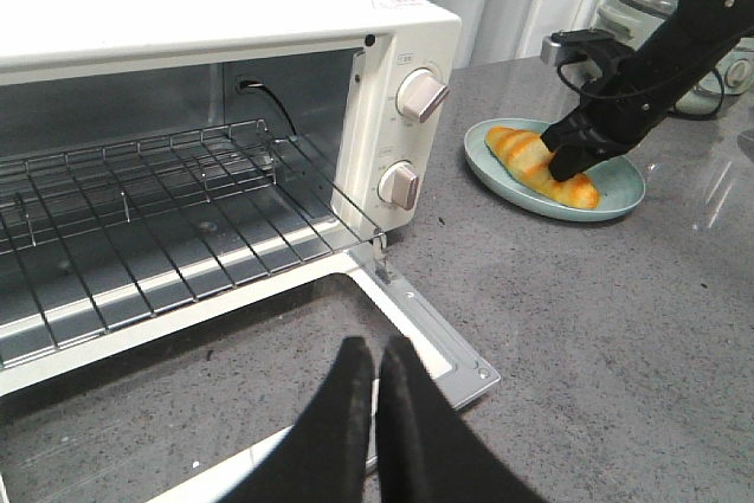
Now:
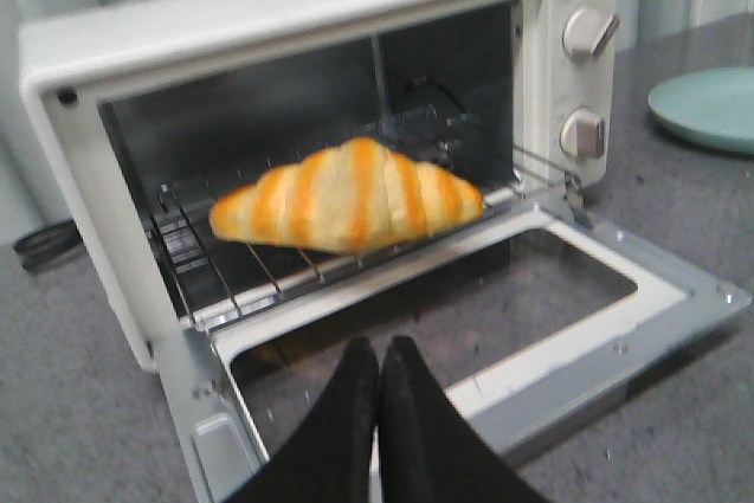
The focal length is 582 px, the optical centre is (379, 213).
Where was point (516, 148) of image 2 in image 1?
[336, 188]
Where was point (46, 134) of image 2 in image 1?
out of view
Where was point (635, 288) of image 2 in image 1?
hidden
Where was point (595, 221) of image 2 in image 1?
[392, 277]
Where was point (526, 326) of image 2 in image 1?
[313, 374]
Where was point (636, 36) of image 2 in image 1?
[470, 55]
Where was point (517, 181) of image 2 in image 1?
[332, 217]
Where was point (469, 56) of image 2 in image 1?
[305, 85]
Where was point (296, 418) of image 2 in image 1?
[54, 470]
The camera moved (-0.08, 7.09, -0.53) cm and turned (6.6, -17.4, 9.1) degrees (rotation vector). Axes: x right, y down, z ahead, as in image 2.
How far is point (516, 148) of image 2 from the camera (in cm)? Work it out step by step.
Same point in image 1: (336, 188)
Lens distortion: small
With the camera's turn undone = (336, 188) rotated by (-6.6, 17.4, -9.1) degrees = (517, 248)
Parallax in y = 248 - 148 = 100 px
Pixels from centre = 248 - 213 = 35 px
Depth = (focal length · move down - pixels from centre · move ahead) / parallax = (582 · 7.09 - 35 · (-0.53)) / 100 = (4126.38 - (-18.55)) / 100 = 4144.93 / 100 = 41.4 cm
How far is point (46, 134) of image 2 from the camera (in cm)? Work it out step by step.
Same point in image 1: out of view, so can't triangulate
Estimated depth ≈ 25.8 cm
